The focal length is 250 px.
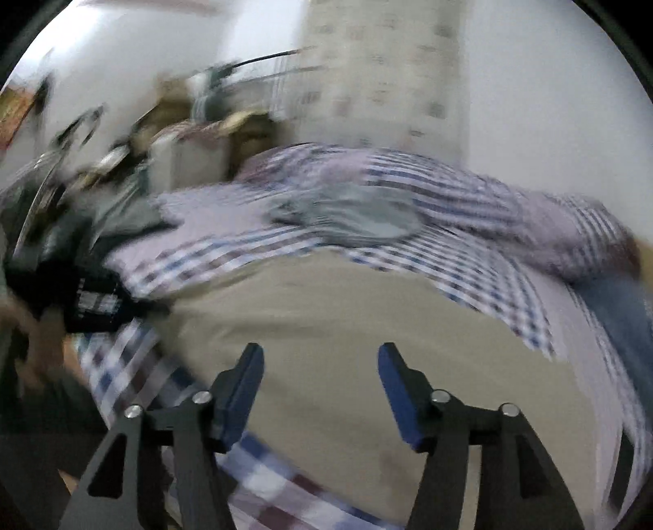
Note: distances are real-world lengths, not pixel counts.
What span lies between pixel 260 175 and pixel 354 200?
59.1 centimetres

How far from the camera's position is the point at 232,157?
1.41 metres

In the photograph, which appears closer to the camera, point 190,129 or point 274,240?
point 274,240

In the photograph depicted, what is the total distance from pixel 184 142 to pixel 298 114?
0.80 metres

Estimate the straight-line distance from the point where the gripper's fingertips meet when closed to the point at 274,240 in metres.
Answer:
0.43

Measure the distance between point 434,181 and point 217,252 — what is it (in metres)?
0.79

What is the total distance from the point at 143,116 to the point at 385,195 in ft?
5.97

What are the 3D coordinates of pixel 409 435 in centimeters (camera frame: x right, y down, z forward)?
(2.8, 5.0, 6.7)

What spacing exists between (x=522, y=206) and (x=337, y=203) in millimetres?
700

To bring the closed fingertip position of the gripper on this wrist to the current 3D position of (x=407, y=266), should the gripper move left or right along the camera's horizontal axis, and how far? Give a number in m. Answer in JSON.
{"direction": "right", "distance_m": 0.178}

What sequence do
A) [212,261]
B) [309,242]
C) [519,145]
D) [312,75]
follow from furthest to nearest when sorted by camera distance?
[312,75] > [519,145] > [309,242] > [212,261]

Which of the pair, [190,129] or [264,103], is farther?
[264,103]

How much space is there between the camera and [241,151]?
142.0 centimetres

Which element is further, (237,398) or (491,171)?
(491,171)

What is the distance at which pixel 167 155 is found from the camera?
42.95 inches

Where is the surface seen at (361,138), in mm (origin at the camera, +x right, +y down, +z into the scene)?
(228, -845, 1311)

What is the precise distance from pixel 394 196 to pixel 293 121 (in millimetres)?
1225

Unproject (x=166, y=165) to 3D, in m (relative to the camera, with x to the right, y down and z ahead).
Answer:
(-0.891, -0.653, 1.121)

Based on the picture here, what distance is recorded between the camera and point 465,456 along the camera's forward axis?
0.152 feet

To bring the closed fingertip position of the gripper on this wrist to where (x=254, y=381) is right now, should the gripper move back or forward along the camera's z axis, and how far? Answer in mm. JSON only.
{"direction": "back", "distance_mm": 31}

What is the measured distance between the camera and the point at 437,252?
62.7 cm

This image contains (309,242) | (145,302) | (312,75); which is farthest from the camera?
(312,75)

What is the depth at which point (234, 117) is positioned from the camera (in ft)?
4.33

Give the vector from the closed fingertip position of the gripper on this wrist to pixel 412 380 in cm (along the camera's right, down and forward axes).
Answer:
(3.2, 0.1, -4.5)

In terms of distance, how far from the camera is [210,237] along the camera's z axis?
1.592 feet

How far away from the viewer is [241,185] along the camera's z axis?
1035mm

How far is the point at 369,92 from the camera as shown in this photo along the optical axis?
118.0 centimetres
